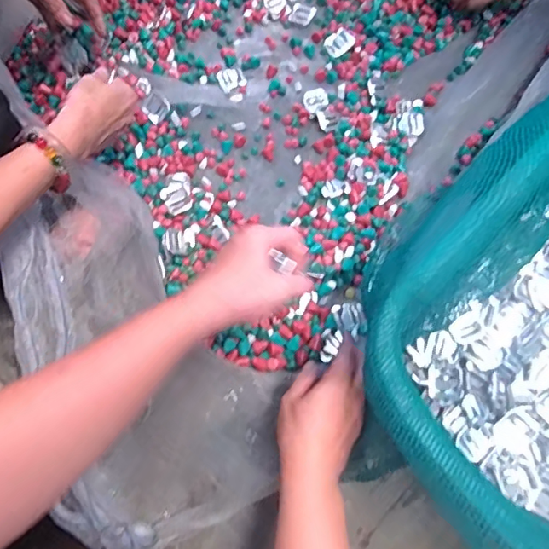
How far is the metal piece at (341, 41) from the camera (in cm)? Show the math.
Opposite edges: (328, 54), (353, 35)
Real span ≈ 4.2 cm
Span in pixels = √((353 − 328)² + (54 − 35)²) = 31 px
Focal length ≈ 500 px
Depth = focal length × real span ÷ span in pixels = 500 × 4.2 ÷ 31 = 67.7 cm
